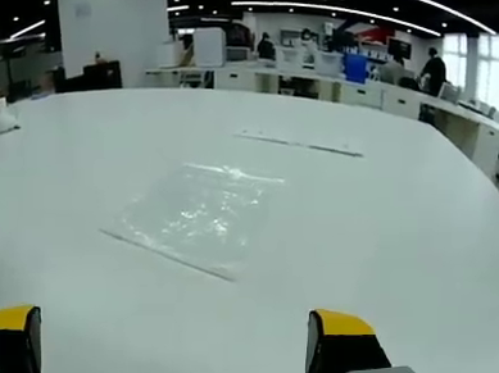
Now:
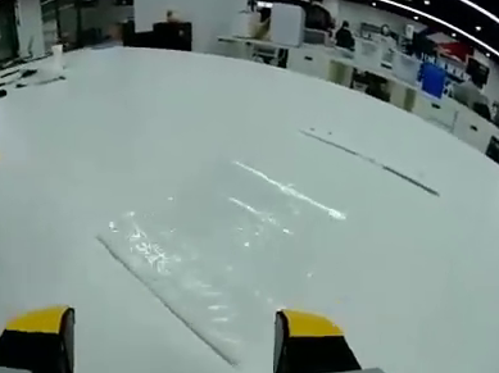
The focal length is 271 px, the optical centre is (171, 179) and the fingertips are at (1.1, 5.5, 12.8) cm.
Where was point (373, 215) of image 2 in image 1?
[309, 181]
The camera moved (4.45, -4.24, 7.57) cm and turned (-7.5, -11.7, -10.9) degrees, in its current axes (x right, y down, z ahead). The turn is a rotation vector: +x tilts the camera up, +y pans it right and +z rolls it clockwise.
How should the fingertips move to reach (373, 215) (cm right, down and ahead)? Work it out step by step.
Same point in image 1: (309, 181)
Lens distortion: too large to triangulate
Estimated depth ~ 25.4 cm
Right of the camera ~ 24.0 cm
Down from the camera ~ 4.3 cm
From the fingertips = (right, down, depth) - fingertips = (24.0, 4.3, 25.4) - (1.1, 5.5, 12.8) = (22.9, -1.2, 12.6) cm
If I closed now, would that point be between the fingertips? no
